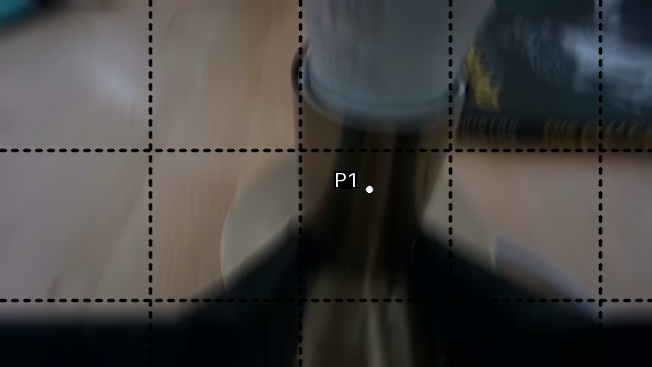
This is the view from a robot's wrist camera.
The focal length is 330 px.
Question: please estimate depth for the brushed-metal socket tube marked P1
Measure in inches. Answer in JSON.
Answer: {"answer_in": 2.9}

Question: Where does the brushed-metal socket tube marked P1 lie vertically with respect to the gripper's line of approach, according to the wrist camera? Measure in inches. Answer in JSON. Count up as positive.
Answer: {"up_in": 1.1}

